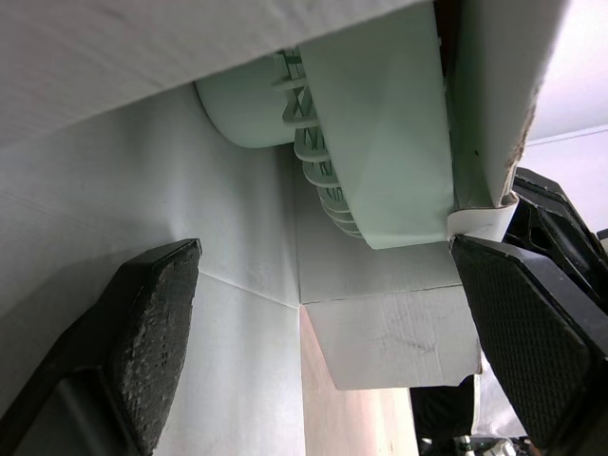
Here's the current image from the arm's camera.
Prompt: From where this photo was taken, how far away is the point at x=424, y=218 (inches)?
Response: Roughly 3.9 in from the viewpoint.

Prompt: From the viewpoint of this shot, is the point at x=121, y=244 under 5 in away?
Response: yes

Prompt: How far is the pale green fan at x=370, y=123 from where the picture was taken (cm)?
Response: Depth: 7.6 cm.

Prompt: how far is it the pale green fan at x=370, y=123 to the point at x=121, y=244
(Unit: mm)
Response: Straight line: 64 mm.

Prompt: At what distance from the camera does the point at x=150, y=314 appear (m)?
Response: 0.066 m or so.

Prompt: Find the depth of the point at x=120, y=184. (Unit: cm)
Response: Maybe 9.0 cm.

